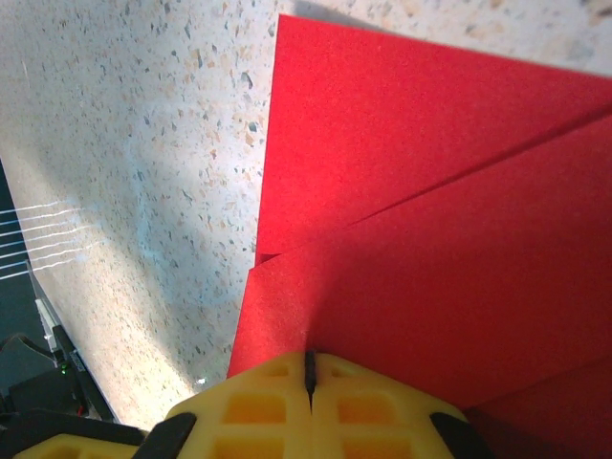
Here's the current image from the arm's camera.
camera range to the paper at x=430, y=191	5.8 cm
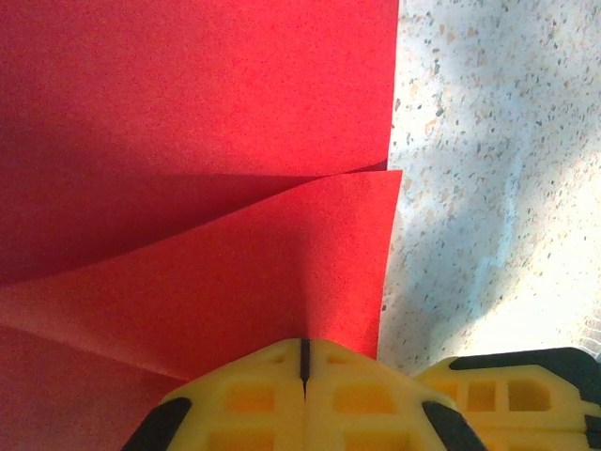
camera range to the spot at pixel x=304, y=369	7.3 cm
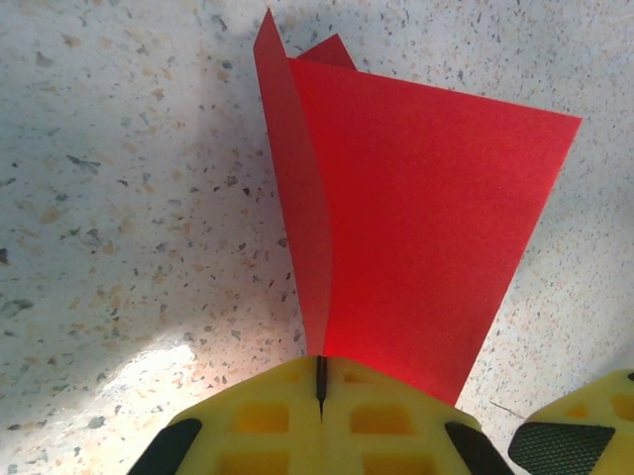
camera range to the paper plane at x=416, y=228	10.2 cm
